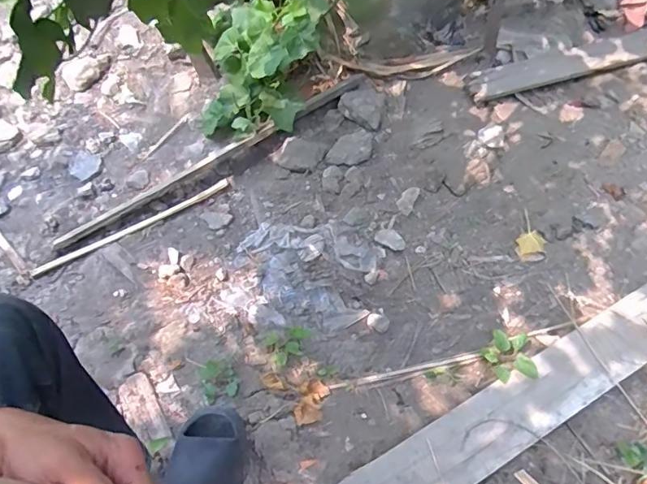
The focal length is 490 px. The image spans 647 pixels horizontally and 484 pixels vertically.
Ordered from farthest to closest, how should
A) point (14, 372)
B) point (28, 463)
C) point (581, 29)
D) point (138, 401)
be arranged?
1. point (581, 29)
2. point (138, 401)
3. point (14, 372)
4. point (28, 463)

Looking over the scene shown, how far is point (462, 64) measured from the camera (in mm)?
1292

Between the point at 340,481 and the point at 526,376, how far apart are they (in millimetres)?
364

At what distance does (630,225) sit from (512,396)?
47.7 centimetres

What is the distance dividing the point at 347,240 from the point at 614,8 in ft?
3.14

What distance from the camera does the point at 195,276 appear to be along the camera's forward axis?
3.604 ft

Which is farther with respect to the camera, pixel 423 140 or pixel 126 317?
pixel 423 140

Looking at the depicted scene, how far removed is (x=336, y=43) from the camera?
1374 millimetres

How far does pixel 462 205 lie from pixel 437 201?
0.05 m

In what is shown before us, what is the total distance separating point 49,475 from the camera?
0.33m

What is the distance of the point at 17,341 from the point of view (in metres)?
0.45

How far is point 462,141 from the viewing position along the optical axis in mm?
1203

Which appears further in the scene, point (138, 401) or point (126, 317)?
point (126, 317)

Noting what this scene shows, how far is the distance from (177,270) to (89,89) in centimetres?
74.9

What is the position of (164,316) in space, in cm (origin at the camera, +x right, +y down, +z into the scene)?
(-33.3, 15.6, 102.4)

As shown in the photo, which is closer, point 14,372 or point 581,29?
point 14,372

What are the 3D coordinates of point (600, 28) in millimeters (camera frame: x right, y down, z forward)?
(713, -551, 1302)

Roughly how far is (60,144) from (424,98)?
100.9 cm

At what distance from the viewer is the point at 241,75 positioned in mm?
1180

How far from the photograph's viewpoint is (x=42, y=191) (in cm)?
127.7

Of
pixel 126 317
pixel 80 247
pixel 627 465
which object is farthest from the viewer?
pixel 80 247

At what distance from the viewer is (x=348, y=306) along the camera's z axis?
1.01m

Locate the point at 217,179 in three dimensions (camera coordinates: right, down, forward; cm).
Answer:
(-26.9, -15.7, 123.9)
